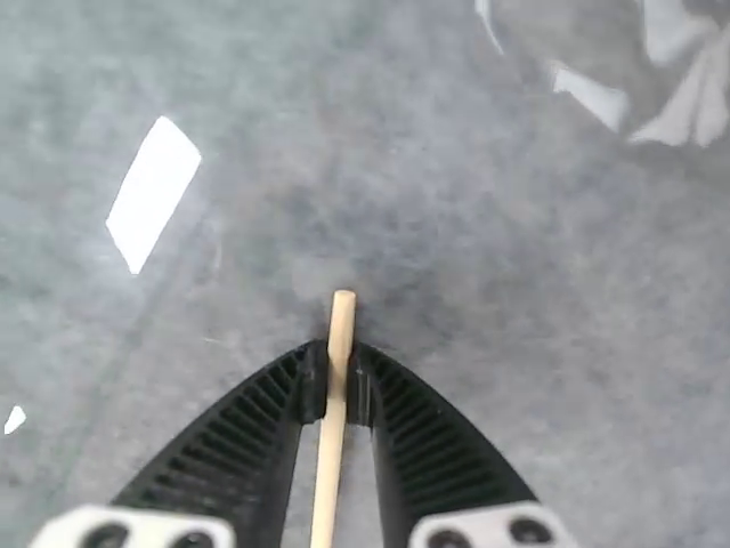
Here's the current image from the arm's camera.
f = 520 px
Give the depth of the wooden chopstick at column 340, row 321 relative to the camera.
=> About 0.115 metres.
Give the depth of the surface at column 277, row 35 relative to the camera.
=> About 0.095 metres.
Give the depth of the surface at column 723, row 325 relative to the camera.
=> About 0.120 metres.
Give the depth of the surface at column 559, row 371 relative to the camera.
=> About 0.124 metres.
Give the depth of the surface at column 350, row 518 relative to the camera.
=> About 0.141 metres.
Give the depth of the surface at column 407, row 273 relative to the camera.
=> About 0.114 metres.
